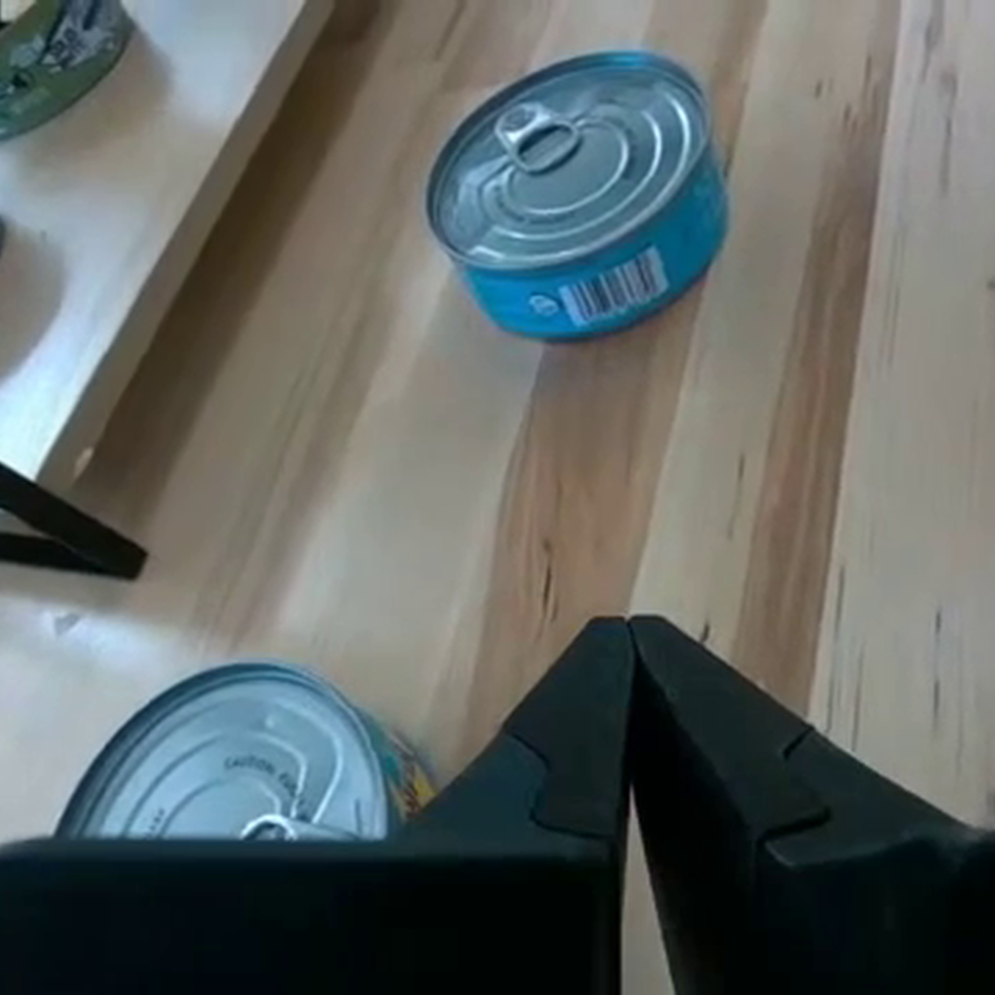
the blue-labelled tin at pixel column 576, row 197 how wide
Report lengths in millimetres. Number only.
76
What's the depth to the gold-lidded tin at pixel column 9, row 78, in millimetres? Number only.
340
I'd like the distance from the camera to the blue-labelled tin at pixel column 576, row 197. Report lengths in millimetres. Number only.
244
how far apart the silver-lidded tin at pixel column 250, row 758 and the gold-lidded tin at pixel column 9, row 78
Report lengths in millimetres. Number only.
299
